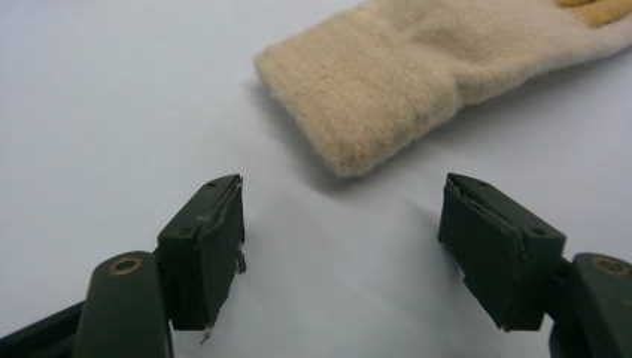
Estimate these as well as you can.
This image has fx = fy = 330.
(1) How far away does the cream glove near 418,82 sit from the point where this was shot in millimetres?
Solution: 106
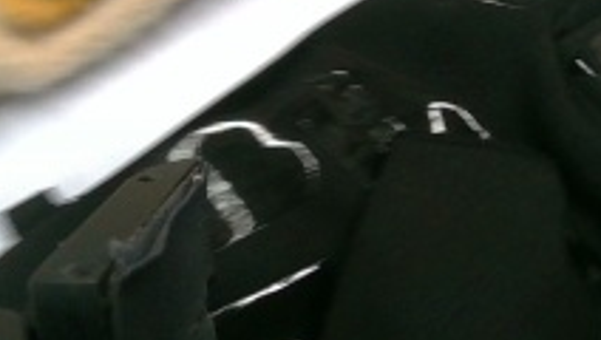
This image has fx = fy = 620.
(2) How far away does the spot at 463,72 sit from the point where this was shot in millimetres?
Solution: 118
